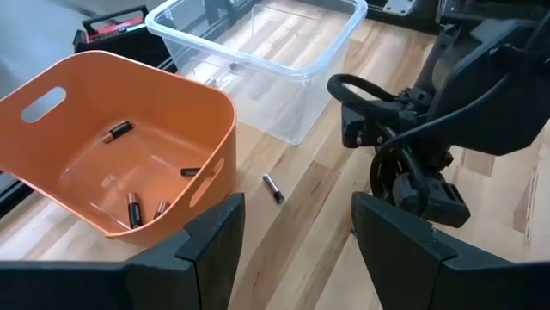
With the gripper as reference, the orange bin at column 121, row 156 sits to the left.
The forward offset of the orange bin at column 121, row 156 from the gripper's fingertips along the gripper's axis is 29.8 cm.
